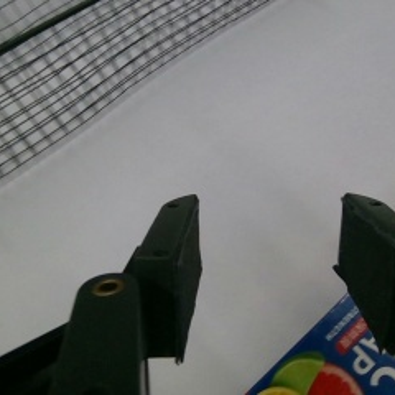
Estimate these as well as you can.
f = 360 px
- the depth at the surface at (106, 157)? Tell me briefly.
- About 263 millimeters.
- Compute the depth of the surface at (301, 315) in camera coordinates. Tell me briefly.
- Roughly 197 millimeters from the viewpoint.
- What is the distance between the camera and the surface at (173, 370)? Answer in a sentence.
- The camera is 194 millimeters from the surface at (173, 370).
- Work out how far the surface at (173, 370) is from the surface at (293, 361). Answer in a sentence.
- I'd say 80 millimeters.
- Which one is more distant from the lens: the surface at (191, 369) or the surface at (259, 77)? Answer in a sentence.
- The surface at (259, 77) is farther.
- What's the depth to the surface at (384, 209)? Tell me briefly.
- 85 millimeters or so.
